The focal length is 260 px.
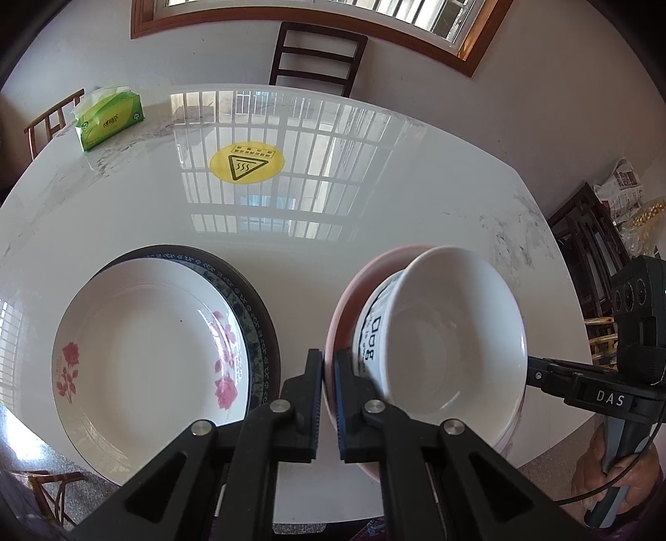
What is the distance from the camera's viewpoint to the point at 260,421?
0.069 m

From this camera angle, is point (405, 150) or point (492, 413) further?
point (405, 150)

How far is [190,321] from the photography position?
0.576 ft

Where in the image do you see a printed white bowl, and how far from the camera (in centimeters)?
[369,333], 10.9 centimeters

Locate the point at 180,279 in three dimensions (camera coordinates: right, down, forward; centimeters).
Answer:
(-11.5, -0.7, 17.4)

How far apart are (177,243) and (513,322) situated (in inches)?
11.66

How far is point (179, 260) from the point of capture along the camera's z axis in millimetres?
184

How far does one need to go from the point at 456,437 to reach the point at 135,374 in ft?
0.699

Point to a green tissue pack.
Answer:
(109, 117)

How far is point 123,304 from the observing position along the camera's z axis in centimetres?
16.3

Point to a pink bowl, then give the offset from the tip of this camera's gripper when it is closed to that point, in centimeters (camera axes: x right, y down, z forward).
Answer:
(339, 316), offset (0.6, -2.1, -0.6)

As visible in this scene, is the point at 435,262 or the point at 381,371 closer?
the point at 381,371

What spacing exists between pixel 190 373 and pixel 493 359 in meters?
0.216

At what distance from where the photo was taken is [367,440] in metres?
0.068

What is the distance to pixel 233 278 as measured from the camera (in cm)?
19.3

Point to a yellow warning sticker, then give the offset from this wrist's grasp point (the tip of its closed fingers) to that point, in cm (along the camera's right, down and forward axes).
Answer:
(247, 163), offset (-10.7, -19.8, 16.5)

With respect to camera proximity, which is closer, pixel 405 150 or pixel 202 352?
pixel 202 352

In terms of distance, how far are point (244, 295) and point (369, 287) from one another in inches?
4.07

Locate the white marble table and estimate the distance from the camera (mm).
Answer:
(333, 208), 289 mm

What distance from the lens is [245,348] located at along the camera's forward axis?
0.156 meters

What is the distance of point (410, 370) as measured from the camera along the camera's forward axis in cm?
14.6

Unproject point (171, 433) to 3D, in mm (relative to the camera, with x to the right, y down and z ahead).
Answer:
(-116, 107, 139)

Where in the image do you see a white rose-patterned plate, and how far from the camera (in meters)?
[141,354], 0.158 meters
